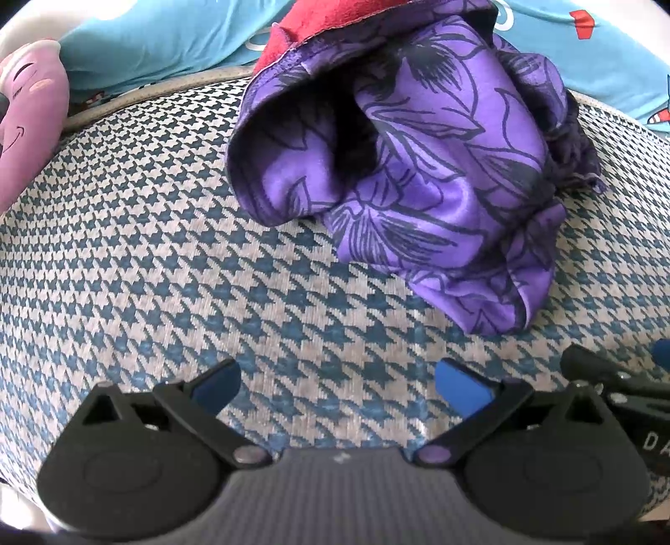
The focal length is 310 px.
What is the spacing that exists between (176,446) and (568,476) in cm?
8.7

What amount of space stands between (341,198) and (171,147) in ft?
0.68

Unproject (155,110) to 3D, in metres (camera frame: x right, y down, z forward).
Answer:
(-0.231, -0.221, 0.294)

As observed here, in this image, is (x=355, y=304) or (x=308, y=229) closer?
(x=355, y=304)

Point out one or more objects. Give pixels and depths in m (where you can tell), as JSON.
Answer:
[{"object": "blue-and-white houndstooth cushion", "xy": [176, 260], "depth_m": 0.204}, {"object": "crumpled purple floral garment", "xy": [419, 168]}]

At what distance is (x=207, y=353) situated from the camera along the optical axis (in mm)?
173

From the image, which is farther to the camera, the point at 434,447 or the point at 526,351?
the point at 526,351

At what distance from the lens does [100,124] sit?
29.3cm

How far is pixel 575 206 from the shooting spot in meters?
0.22

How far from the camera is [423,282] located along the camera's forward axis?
17.6cm

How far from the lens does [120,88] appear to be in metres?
0.31

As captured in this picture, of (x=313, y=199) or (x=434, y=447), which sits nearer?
(x=434, y=447)

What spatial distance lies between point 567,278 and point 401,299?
0.435ft

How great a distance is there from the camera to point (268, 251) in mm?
206

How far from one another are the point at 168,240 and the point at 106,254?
6.6 centimetres

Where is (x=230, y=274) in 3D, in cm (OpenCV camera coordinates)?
(-7.3, -0.9, 19.8)

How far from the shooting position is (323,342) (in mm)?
178

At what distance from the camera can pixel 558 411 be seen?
2.60 inches
